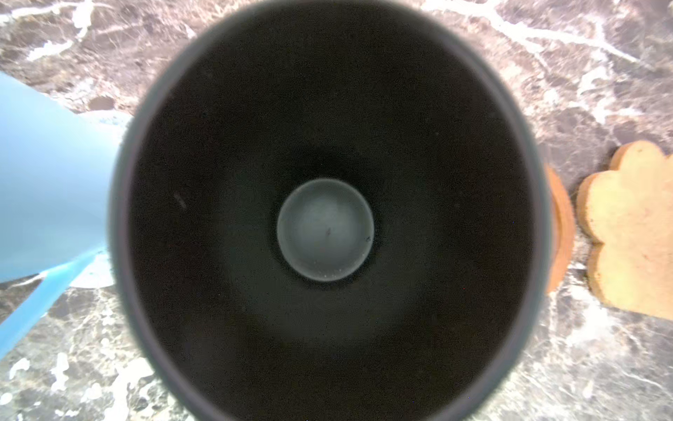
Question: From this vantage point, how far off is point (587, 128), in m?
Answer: 0.184 meters.

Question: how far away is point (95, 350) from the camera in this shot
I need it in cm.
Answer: 15.0 centimeters.

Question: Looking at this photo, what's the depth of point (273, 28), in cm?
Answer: 5.5 centimeters.

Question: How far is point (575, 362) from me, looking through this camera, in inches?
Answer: 6.7 inches.

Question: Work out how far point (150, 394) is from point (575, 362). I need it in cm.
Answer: 29.3 centimeters.

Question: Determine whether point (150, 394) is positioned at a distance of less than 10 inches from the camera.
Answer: Yes.

